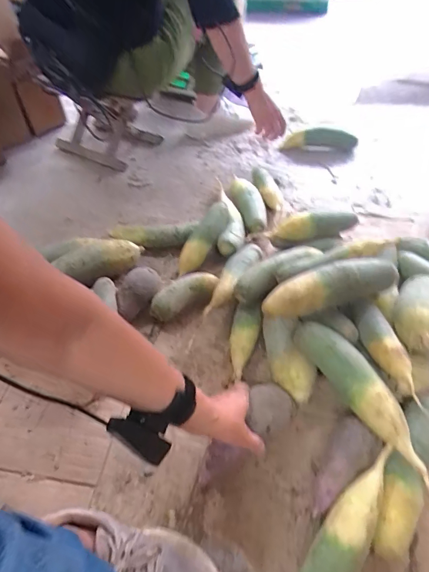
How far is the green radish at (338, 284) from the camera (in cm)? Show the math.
Edge pixels: (261, 307), (396, 267)
Actual size ≈ 22.3 cm
Size in the image = √((396 - 261)² + (307 - 267)²) = 141 px
Focal length ≈ 400 px
Distance = focal length · actual size / size in the image = 400 · 22.3 / 141 = 63.3 cm
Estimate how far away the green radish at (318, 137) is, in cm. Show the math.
Edge pixels: (284, 138), (357, 140)
Actual size ≈ 21.0 cm
Size in the image = √((357 - 284)² + (140 - 138)²) = 73 px
Distance = focal length · actual size / size in the image = 400 · 21.0 / 73 = 115.1 cm
